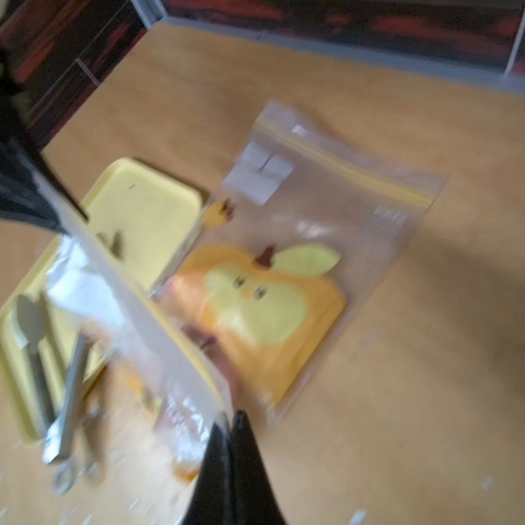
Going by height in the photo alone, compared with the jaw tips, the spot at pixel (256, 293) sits higher.
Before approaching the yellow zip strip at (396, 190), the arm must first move 14.0 cm right and 2.7 cm up.
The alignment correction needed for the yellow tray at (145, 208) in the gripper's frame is 10.6 cm left and 2.8 cm down.
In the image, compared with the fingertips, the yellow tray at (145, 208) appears higher.
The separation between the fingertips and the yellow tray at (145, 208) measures 32.6 cm.
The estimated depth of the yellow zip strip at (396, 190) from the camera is 24.5 cm.
